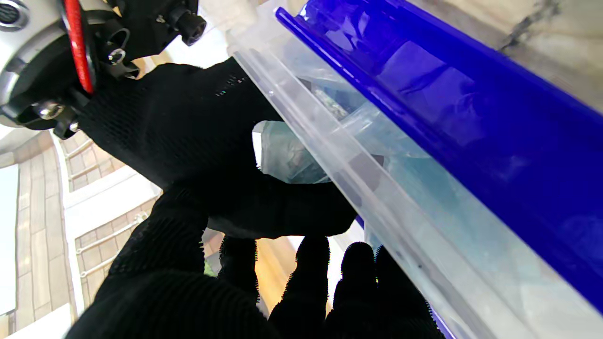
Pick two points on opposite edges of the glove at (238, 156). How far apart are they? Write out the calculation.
True size ~ 12.4 cm
Edge pixels: (136, 80), (341, 232)
Apparent size = sqrt((341 - 136)**2 + (232 - 80)**2) = 255 px
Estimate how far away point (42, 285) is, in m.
0.416
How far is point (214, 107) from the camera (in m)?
0.111
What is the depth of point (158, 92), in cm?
11.4
